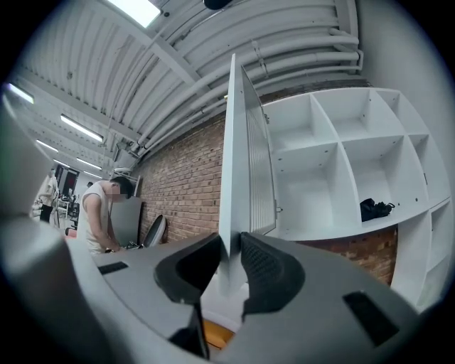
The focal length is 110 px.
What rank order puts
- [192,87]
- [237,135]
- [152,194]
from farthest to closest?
[152,194]
[192,87]
[237,135]

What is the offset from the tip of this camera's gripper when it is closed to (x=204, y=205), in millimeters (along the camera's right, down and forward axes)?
(-210, 162, 787)

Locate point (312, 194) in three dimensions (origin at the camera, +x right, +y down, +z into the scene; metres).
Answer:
(0.419, 0.066, 0.465)

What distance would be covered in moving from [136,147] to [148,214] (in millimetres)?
1378

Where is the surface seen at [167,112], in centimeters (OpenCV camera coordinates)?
(-78.8, -86.2, 111.6)

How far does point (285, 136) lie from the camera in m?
0.627

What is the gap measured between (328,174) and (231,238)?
1.906ft

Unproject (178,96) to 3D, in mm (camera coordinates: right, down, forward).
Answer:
(-755, -1236, 1246)

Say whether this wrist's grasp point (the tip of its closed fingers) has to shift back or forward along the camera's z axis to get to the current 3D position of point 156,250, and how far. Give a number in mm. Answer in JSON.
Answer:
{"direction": "back", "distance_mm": 52}

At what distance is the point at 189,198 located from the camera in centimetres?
100.9

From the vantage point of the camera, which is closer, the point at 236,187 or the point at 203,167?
the point at 236,187

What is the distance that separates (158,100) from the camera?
4.181ft

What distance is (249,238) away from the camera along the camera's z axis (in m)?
0.091

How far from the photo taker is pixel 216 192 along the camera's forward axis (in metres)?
0.869

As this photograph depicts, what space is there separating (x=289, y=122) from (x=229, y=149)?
657 millimetres

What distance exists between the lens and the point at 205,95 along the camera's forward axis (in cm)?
97.1

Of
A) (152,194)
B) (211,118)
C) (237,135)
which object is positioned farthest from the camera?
(152,194)

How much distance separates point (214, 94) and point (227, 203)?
125.5 cm

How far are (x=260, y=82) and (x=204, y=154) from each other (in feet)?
3.092

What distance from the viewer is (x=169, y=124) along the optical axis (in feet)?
4.269

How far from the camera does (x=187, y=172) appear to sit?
3.781 feet

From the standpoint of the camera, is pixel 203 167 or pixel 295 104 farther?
pixel 203 167

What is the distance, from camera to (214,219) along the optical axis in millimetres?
802

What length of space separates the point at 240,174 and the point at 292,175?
52.5 cm

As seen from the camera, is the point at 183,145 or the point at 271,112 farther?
the point at 183,145

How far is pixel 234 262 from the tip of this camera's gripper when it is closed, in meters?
0.038

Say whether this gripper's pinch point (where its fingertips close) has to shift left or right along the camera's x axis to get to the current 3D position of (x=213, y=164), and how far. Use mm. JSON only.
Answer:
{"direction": "left", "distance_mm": 142}
